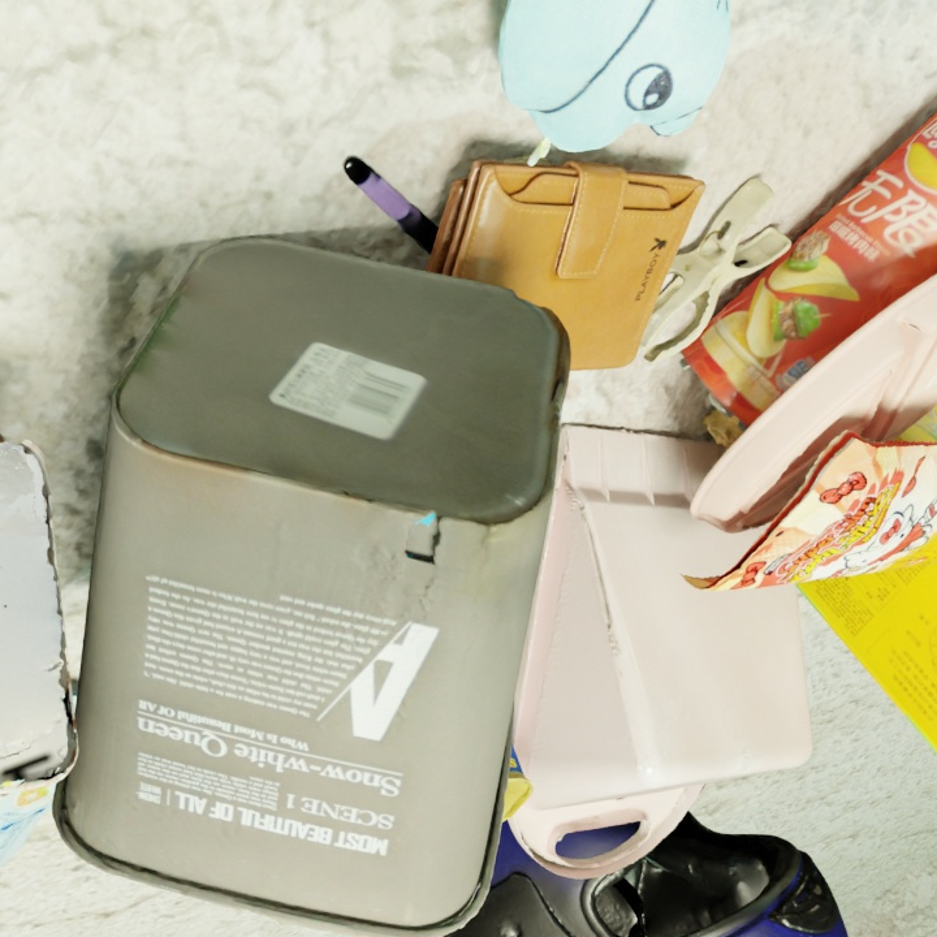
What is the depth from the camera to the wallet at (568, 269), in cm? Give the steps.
Opposite edges: (446, 196), (662, 283)
Physical span parallel to the image plane ≈ 10.7 cm
Span in the image = √((662 - 446)² + (283 - 196)²) = 233 px
Focal length ≈ 1190 px
Distance from the camera = focal length × physical span / span in the image = 1190 × 10.7 / 233 = 54.6 cm
